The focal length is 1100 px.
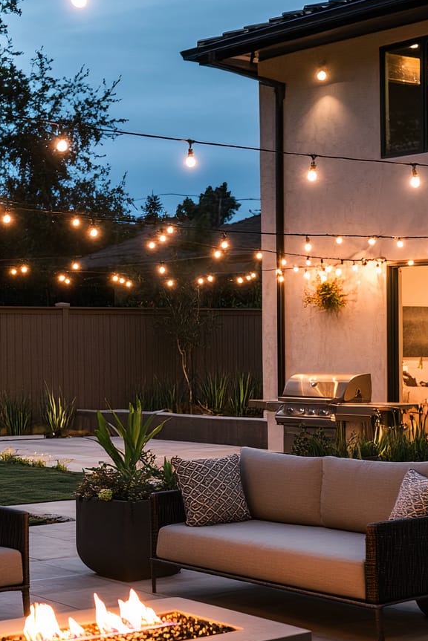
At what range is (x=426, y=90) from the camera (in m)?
12.1

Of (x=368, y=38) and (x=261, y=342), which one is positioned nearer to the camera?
(x=368, y=38)

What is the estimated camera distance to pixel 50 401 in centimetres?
1747

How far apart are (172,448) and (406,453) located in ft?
27.5

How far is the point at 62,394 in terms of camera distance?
706 inches

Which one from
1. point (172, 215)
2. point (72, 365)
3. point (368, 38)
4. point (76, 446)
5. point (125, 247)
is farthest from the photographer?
point (172, 215)

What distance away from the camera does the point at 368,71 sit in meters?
12.7

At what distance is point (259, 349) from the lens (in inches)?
751

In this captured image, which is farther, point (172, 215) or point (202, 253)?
point (172, 215)

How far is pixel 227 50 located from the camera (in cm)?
1357

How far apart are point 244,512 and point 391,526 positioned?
151 centimetres

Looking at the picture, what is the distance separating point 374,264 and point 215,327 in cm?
627

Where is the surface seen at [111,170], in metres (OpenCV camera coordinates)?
(-2.16, -3.18, 23.19)

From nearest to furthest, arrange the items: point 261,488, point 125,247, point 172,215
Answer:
point 261,488 < point 125,247 < point 172,215

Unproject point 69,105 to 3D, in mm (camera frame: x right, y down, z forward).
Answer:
(-2970, -4412, 22508)

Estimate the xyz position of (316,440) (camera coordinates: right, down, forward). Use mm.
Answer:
(651, 762, 6934)

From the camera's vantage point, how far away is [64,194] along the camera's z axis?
2245cm

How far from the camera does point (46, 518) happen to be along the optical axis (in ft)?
28.9

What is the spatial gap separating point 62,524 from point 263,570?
3.43 m

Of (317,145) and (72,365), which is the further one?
(72,365)

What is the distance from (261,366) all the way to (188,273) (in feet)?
7.18

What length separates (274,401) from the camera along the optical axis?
13.0 meters

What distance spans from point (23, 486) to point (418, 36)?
6.52 metres
